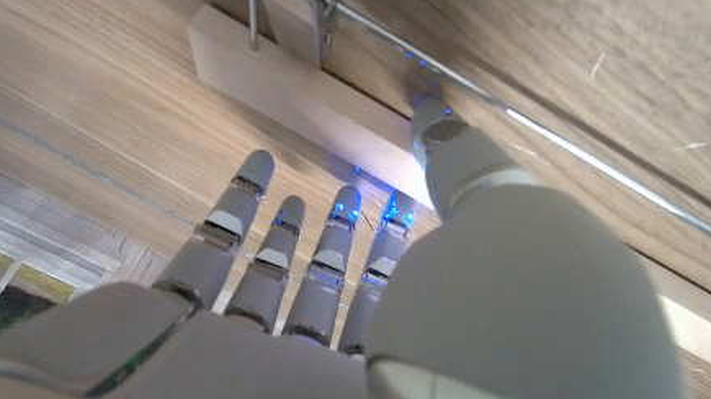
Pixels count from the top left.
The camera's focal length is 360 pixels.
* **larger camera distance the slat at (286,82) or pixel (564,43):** slat at (286,82)
